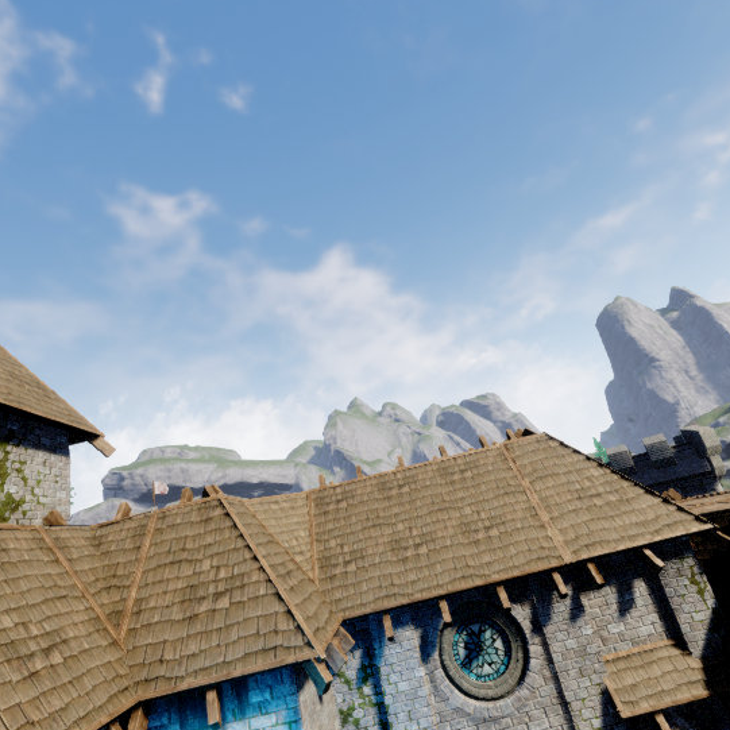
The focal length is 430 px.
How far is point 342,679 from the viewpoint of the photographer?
9.51m

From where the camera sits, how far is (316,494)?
1242 centimetres

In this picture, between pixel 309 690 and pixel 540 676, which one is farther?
pixel 540 676

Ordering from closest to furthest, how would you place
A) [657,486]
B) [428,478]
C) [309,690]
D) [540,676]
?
[309,690] < [540,676] < [428,478] < [657,486]

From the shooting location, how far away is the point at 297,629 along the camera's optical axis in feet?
23.4

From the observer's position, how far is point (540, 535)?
10252 millimetres

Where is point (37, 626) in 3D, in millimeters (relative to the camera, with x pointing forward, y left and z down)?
(6360, 4958, 4000)

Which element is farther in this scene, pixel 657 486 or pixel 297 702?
pixel 657 486

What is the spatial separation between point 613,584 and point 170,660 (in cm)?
952

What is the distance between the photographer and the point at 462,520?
35.9ft

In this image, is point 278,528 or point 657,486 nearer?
point 278,528

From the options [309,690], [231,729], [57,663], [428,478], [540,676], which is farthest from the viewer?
[428,478]

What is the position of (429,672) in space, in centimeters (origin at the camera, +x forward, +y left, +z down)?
(936, -146, 696)

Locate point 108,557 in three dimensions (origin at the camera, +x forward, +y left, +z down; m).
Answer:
(8.94, 5.41, 4.13)

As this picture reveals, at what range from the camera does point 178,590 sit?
26.6 ft

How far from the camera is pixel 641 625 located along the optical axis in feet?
31.3

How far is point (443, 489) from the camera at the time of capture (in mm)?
11807

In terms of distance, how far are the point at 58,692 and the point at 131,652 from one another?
162 centimetres

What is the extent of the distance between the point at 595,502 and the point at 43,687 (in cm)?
1135

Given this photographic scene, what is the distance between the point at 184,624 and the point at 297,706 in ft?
8.00

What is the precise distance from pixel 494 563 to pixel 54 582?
29.1ft

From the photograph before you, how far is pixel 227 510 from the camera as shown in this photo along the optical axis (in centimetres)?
938

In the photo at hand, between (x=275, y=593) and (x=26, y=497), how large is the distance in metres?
6.77
